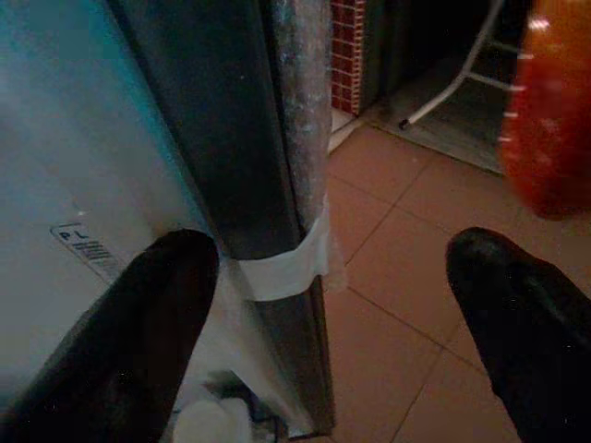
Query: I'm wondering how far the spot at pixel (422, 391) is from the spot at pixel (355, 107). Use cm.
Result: around 74.9cm
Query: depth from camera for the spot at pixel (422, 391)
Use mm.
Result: around 741mm
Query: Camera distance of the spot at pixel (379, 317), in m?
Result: around 0.817m
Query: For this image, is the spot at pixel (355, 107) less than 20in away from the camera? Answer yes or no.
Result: no
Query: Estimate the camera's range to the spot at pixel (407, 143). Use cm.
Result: around 101.6cm
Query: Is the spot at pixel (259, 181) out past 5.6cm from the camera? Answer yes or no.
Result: yes
